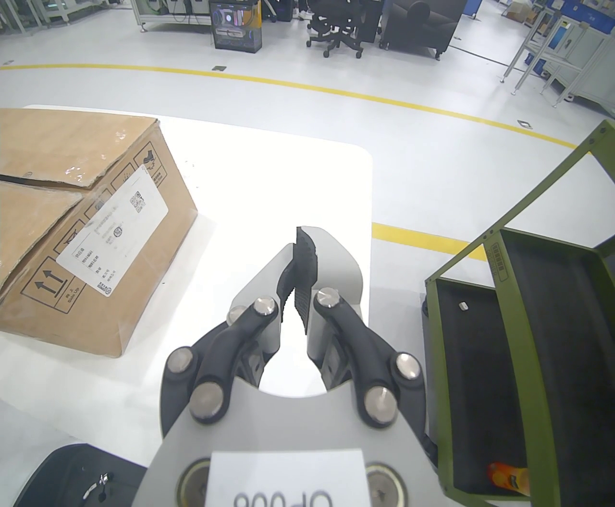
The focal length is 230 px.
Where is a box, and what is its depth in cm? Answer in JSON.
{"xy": [82, 231], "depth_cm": 20.6}
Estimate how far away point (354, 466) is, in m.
0.05
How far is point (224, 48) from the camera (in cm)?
239.8
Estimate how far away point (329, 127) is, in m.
1.69
